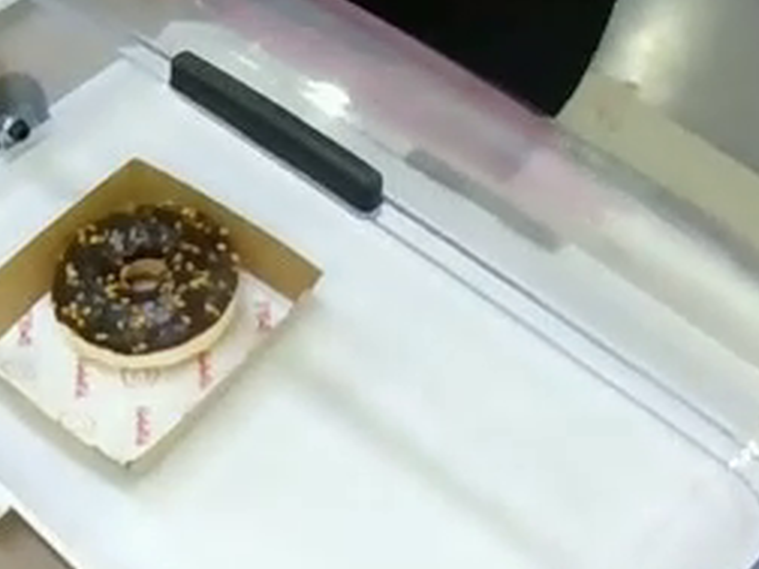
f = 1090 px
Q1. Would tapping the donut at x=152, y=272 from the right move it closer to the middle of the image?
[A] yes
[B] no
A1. B

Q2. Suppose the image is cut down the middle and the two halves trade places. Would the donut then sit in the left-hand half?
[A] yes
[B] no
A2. B

